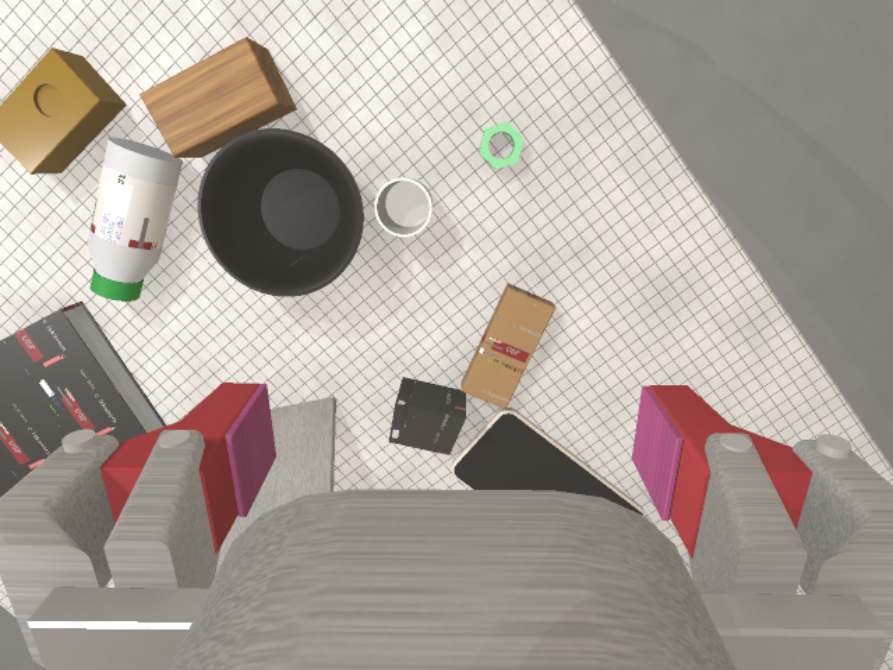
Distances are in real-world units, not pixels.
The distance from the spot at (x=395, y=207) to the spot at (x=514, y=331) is 11.7 cm.
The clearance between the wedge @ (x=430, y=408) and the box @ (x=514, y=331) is 0.5 cm.
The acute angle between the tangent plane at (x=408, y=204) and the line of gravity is 90°.
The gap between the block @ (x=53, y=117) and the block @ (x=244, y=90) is 3.0 cm.
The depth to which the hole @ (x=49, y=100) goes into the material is 0.3 cm.
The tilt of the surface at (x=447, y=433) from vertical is 49°.
